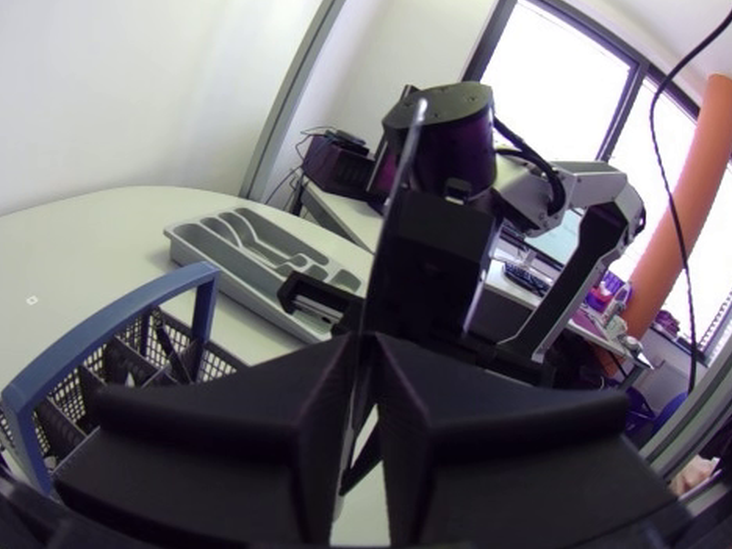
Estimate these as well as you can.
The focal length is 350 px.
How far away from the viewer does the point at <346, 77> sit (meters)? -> 1.825
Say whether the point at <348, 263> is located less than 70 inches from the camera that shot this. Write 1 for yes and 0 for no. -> 1
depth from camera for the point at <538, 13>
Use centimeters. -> 177.6
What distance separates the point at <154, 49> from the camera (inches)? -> 23.4
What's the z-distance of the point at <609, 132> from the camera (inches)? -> 78.4
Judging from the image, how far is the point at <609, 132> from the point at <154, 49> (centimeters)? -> 272.5
